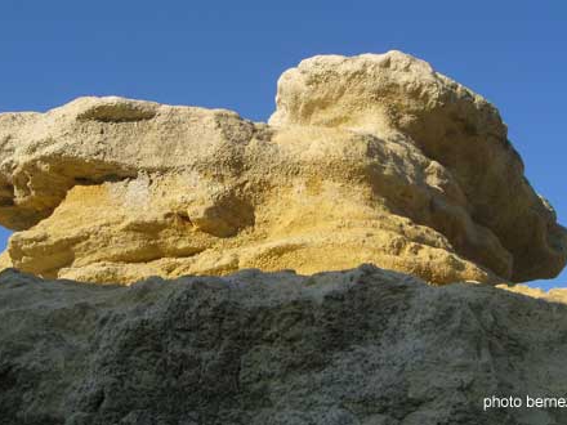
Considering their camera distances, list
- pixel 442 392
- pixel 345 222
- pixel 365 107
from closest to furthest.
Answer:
pixel 442 392
pixel 345 222
pixel 365 107

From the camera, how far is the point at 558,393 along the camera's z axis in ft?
10.9

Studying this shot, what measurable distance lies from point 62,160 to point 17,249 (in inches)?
24.3

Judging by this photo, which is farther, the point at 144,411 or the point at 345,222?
the point at 345,222

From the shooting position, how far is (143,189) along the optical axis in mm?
6646

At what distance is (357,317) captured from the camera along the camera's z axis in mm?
3385

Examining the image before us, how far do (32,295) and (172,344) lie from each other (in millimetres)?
984

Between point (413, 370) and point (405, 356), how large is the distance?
6 centimetres

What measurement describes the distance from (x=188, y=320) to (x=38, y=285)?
3.75 feet

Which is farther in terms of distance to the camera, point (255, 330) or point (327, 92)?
point (327, 92)

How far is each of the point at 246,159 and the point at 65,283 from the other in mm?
2423

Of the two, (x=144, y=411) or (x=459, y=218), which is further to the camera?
(x=459, y=218)

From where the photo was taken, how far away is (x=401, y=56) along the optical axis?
7.82m

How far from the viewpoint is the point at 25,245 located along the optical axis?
6.68 m

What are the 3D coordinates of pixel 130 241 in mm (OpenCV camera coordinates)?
(-915, 174, 6494)

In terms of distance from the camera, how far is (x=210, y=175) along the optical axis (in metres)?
6.55

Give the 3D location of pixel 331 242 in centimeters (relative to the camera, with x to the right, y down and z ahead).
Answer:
(27, 17, 615)

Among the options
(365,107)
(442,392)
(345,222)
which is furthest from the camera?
(365,107)

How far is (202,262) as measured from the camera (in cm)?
625

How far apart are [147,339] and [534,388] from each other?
119 cm

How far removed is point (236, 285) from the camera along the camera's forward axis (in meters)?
3.53

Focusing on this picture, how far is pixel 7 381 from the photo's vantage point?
3.56m

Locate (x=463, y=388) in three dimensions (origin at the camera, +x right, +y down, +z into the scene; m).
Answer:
(0.52, 0.51, 3.15)
